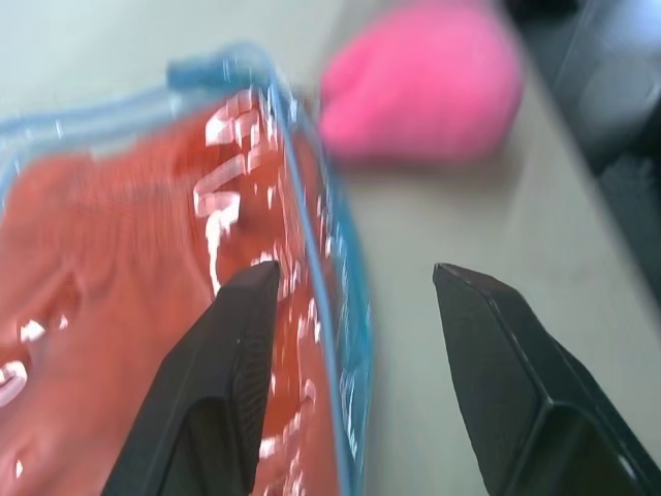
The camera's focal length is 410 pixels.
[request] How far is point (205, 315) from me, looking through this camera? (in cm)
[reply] 7.3
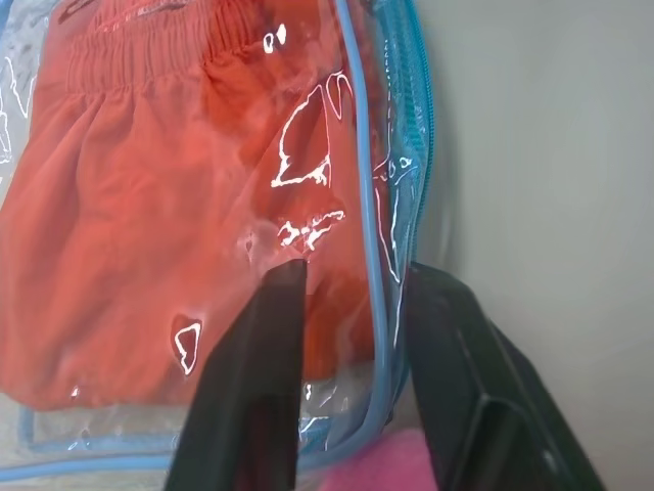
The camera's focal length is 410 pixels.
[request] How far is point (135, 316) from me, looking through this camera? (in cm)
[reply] 12.4
